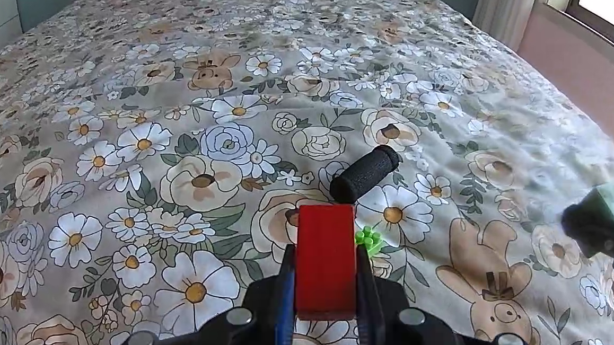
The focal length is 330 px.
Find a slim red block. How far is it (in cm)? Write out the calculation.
Pixel: (326, 264)
Endpoints: (296, 261), (355, 262)
Size in the image = √((355 - 296)² + (262 - 261)²) = 59 px
True size ≈ 2.0 cm
Distance = focal length × true size / size in the image = 330 × 2.0 / 59 = 11.2 cm
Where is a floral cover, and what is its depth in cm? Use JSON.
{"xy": [129, 166], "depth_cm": 32.3}
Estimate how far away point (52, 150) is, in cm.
32.5
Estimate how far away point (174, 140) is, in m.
0.37
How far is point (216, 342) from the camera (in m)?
0.06
